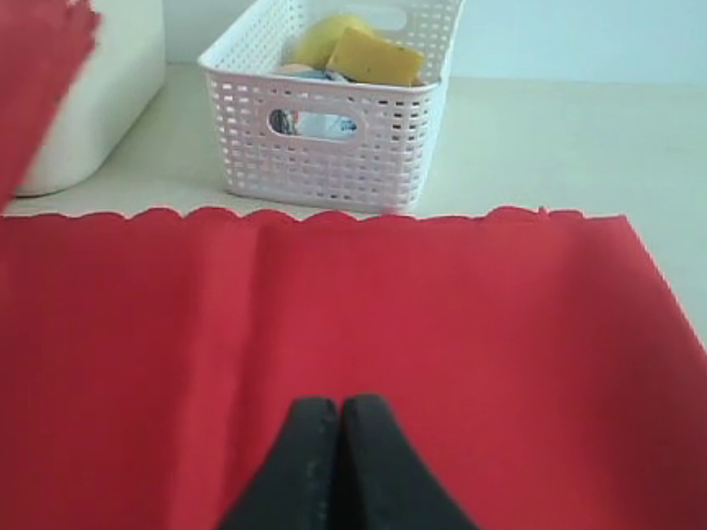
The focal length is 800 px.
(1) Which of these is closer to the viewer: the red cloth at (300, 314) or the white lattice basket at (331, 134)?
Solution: the red cloth
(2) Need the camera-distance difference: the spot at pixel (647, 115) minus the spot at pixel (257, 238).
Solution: roughly 16.0 cm
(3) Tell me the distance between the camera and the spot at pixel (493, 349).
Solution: roughly 39.8 cm
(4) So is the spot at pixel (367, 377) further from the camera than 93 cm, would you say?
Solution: no
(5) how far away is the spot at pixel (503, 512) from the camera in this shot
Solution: roughly 32.3 cm
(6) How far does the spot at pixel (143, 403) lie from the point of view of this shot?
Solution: roughly 35.8 cm
